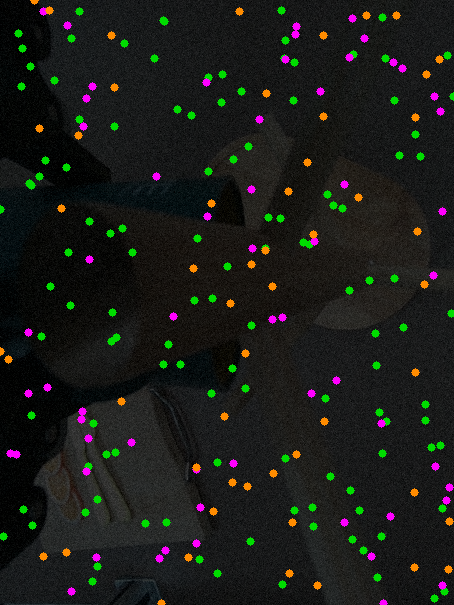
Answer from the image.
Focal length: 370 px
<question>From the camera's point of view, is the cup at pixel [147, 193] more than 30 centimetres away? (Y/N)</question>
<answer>N</answer>
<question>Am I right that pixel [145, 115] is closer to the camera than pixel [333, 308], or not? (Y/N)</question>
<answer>N</answer>
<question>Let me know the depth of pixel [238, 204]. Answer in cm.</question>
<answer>Approximately 14.6 centimetres</answer>
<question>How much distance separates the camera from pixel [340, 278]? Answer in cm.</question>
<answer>Approximately 12.5 centimetres</answer>
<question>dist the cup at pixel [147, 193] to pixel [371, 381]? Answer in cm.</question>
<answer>Approximately 26.5 centimetres</answer>
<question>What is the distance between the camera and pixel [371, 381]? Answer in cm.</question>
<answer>Approximately 30.7 centimetres</answer>
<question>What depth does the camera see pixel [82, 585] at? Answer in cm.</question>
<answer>Approximately 54.0 centimetres</answer>
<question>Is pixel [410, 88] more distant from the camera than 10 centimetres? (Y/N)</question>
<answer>Y</answer>
